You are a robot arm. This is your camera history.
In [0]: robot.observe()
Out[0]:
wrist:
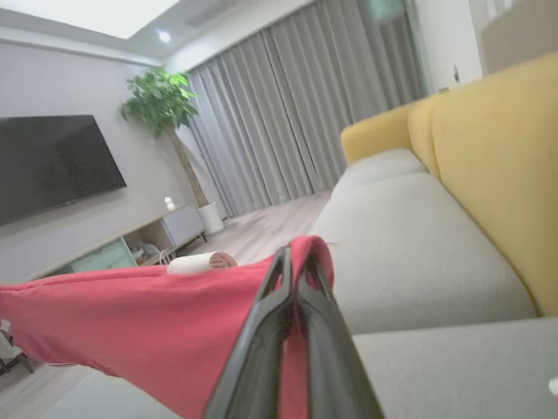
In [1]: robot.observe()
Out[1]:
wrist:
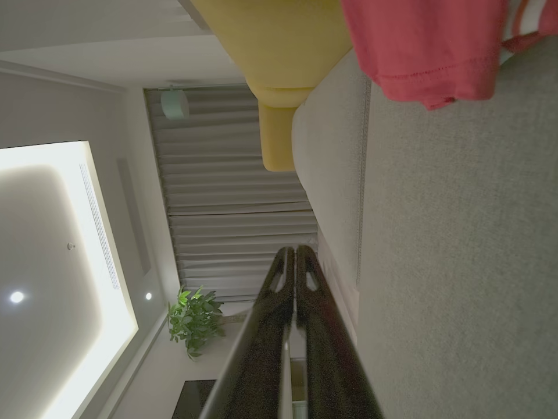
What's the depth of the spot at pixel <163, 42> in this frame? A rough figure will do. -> 1.7 m
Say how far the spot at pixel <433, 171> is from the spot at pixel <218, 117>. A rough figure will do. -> 3.6 m
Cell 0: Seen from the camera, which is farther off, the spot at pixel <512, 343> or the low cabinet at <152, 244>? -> The low cabinet at <152, 244>
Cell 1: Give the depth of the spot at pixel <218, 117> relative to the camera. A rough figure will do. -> 3.6 m
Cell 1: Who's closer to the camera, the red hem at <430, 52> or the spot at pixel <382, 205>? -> The red hem at <430, 52>
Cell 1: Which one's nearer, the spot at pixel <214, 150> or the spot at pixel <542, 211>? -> The spot at pixel <542, 211>
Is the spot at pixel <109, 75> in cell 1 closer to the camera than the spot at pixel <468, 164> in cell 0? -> Nope
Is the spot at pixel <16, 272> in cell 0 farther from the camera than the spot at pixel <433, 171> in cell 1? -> Yep
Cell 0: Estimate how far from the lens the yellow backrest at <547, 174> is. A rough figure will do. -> 0.4 m
